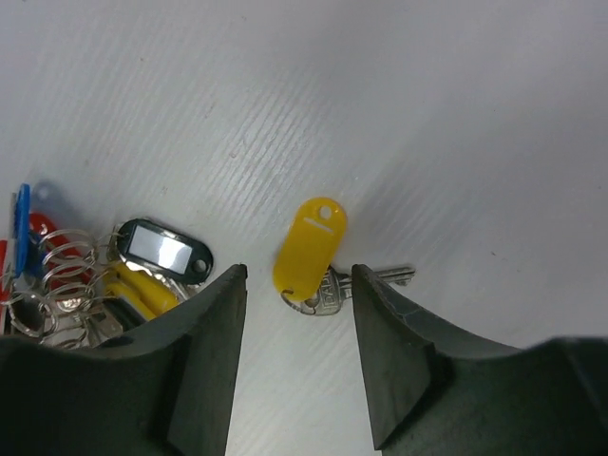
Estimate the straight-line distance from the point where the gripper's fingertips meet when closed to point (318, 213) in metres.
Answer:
0.03

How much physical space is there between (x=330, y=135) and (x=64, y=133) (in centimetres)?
13.0

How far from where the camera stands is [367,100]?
0.477 feet

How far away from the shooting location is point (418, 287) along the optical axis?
0.518ft

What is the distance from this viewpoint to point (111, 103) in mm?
169

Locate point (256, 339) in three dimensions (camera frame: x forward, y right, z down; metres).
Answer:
(0.180, -0.023, 0.054)

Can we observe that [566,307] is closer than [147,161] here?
Yes

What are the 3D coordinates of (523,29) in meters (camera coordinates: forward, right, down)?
(0.129, 0.078, -0.070)

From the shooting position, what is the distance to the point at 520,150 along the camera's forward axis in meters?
0.14

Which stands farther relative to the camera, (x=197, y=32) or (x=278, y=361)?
(x=278, y=361)

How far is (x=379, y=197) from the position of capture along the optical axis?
0.15 metres

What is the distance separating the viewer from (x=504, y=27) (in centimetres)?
13.0

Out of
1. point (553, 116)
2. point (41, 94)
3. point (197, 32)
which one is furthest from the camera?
point (41, 94)

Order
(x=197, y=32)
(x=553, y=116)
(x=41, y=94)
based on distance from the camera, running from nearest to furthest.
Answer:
1. (x=553, y=116)
2. (x=197, y=32)
3. (x=41, y=94)

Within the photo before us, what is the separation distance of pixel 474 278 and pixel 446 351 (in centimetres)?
9.8

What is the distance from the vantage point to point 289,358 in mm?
179

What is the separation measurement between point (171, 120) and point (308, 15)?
0.239 ft

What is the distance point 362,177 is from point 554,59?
78mm

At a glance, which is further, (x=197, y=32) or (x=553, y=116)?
(x=197, y=32)

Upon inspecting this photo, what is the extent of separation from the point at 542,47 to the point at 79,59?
0.19 meters

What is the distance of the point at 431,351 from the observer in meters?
0.07

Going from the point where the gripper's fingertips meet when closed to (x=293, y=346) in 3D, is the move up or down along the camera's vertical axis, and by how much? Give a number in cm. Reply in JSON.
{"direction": "down", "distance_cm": 3.9}

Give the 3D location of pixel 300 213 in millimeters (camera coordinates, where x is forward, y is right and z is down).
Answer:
(160, -1, -7)

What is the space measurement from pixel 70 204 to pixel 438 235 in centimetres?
17.7

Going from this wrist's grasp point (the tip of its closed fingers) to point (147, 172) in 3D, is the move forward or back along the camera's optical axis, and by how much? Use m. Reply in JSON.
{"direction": "forward", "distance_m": 0.023}

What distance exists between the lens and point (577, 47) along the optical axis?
5.01 inches

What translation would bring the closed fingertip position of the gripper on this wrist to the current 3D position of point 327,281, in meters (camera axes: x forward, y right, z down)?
(0.015, 0.012, 0.006)
